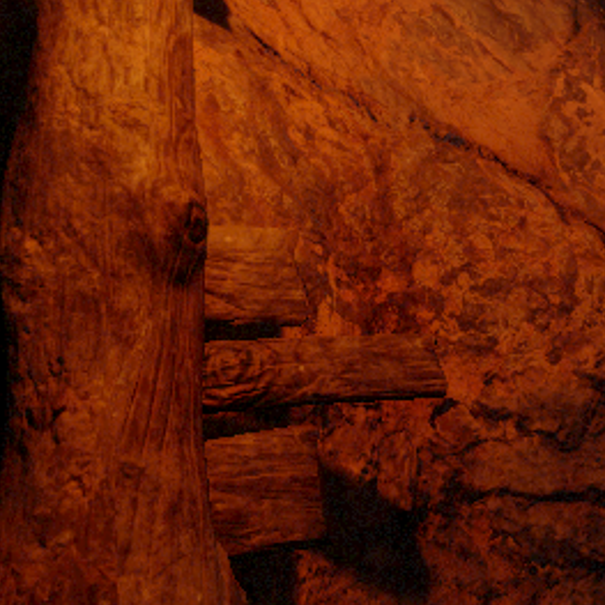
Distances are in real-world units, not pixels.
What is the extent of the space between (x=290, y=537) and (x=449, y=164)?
5.43 ft

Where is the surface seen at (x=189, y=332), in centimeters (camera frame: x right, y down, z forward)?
(-21, 5, 150)

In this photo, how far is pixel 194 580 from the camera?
1316mm

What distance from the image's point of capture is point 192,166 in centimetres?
158

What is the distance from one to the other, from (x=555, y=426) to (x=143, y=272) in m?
1.66

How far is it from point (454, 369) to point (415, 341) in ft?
2.04

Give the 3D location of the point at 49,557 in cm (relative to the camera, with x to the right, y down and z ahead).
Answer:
(-37, 37, 125)

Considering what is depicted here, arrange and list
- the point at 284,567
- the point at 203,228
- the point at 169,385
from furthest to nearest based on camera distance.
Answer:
the point at 284,567, the point at 203,228, the point at 169,385

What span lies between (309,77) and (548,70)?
1.21m

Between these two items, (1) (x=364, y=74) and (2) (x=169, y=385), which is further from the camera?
(1) (x=364, y=74)

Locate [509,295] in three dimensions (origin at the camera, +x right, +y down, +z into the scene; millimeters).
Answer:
(749, -31, 2576)

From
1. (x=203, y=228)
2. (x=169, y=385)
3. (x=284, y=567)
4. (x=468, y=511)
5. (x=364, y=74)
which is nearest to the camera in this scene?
(x=169, y=385)

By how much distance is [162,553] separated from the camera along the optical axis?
1.31 meters

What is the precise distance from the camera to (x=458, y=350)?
8.19 feet

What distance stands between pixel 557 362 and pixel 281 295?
121 cm

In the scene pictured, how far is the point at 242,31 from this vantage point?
258 centimetres

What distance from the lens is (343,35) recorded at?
2940mm

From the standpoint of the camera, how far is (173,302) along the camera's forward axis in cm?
148

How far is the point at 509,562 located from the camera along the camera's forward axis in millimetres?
2383

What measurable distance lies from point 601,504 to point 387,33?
2.04 meters

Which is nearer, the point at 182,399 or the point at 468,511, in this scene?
the point at 182,399

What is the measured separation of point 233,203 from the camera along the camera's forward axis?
2134 millimetres

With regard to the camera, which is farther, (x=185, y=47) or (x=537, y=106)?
(x=537, y=106)
